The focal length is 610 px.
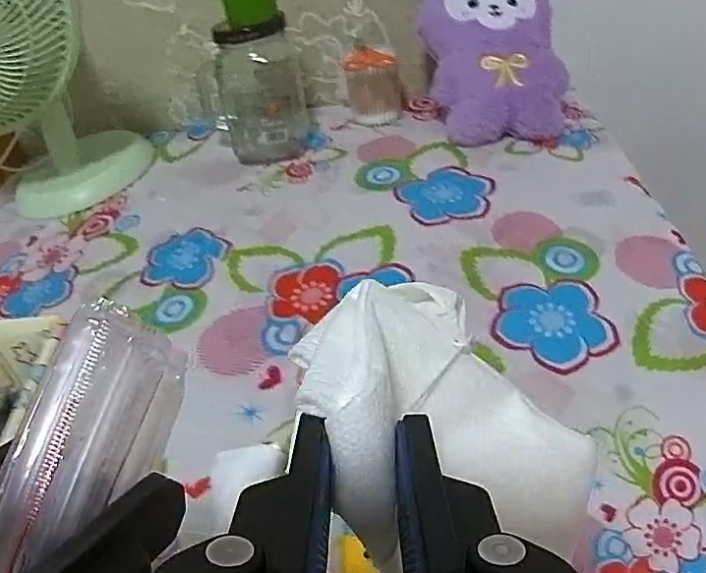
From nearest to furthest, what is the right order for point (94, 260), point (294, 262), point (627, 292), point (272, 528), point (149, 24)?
point (272, 528) < point (627, 292) < point (294, 262) < point (94, 260) < point (149, 24)

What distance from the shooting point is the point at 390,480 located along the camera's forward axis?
0.11m

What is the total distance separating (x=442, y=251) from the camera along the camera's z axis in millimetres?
436

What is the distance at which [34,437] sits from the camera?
0.11 meters

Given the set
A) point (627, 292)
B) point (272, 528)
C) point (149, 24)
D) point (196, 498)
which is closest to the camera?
point (272, 528)

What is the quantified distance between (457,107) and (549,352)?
29.6 centimetres

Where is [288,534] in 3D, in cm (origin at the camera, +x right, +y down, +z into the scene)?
(-1.0, 3.7, 8.4)

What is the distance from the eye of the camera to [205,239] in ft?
1.62

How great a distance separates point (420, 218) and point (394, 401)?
0.36 meters

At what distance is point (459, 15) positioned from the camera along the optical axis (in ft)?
1.76

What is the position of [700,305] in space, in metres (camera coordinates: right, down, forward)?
(0.230, 0.013, 0.354)

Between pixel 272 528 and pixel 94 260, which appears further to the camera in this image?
pixel 94 260

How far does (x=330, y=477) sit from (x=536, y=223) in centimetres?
38.3

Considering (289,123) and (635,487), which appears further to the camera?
(289,123)

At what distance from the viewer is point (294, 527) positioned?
0.09m

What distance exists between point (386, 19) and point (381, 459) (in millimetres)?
618

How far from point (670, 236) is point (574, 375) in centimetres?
17.1

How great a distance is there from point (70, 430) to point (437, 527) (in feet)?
0.24

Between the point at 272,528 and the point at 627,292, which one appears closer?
the point at 272,528

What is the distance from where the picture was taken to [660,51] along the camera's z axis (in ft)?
2.08

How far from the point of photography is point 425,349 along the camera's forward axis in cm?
13.2

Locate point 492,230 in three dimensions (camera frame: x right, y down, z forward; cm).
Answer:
(10.5, -4.2, 45.0)

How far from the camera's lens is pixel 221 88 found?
0.54 m
